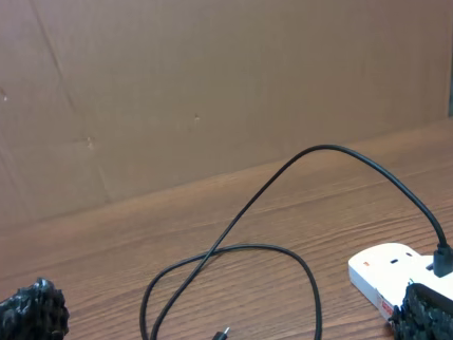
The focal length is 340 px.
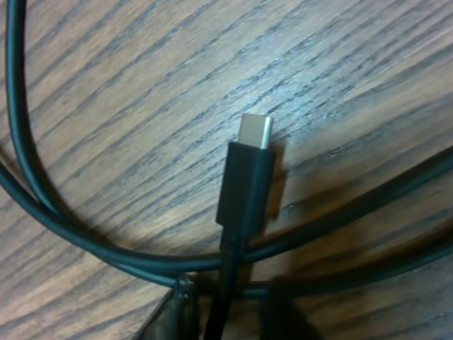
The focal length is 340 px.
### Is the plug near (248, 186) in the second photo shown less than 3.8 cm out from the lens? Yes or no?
no

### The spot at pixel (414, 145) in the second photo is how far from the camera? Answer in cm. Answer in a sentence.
It's 9.1 cm away.

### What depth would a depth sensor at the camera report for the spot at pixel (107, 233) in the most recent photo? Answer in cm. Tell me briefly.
11.2 cm.

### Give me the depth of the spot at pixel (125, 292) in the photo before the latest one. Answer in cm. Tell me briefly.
Approximately 39.8 cm.

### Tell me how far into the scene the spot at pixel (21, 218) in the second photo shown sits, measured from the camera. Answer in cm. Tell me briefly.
Looks like 12.1 cm.

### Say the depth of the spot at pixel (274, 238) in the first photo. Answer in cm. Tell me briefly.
Roughly 42.3 cm from the viewpoint.

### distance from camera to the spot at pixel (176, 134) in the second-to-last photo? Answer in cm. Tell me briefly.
Close to 60.7 cm.

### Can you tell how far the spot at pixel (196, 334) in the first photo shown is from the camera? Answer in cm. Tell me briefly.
32.0 cm from the camera.

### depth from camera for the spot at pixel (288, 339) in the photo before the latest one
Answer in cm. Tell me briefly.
Roughly 29.2 cm from the viewpoint.

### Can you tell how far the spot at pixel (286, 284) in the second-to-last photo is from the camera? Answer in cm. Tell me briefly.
Depth: 35.0 cm.

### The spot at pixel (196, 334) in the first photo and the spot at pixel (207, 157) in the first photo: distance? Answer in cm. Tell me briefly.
Best guess: 35.3 cm.

